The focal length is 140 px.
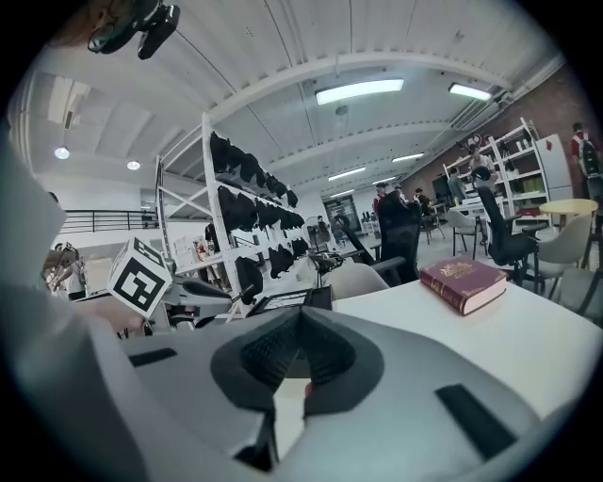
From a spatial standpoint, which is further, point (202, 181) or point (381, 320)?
point (202, 181)

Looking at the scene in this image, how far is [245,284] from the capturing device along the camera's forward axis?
66.6 centimetres

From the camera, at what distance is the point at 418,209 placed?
0.74 meters

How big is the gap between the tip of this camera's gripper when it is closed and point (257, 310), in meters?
0.33

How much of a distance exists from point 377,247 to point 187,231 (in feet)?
16.08

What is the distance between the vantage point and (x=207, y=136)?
673 mm

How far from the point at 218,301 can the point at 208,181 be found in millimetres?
724

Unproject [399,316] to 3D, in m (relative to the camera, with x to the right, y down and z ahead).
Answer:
(0.236, 0.188, 0.275)

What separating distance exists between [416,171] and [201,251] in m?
6.14

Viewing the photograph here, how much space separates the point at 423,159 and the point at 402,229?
497.9cm

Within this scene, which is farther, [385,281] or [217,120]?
[217,120]

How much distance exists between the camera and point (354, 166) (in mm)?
4131

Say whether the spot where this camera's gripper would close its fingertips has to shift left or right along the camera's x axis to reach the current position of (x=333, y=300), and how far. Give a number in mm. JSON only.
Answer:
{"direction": "right", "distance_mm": 92}

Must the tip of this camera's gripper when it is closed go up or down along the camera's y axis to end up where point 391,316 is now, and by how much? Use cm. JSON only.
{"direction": "down", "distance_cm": 13.9}

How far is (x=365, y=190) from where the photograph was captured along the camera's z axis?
14.404 feet

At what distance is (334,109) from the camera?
1828 mm

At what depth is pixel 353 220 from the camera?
4.44m

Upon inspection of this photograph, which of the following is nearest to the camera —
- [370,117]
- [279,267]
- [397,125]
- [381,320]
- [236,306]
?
[381,320]

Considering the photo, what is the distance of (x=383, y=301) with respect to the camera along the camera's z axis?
36.4 centimetres

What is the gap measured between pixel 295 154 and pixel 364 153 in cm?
204.0

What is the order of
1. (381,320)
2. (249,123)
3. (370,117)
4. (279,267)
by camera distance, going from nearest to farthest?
(381,320) → (279,267) → (249,123) → (370,117)

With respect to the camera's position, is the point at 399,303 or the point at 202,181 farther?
the point at 202,181

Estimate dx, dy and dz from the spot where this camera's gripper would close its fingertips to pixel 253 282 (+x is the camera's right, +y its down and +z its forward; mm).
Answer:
(-241, 177, 592)

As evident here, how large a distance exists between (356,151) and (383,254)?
3314 mm

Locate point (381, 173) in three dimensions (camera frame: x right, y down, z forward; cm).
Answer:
(270.9, -222.8, 422.5)

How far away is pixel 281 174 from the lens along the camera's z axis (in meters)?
3.68

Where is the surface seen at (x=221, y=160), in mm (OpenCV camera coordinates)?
(-481, -473, 726)
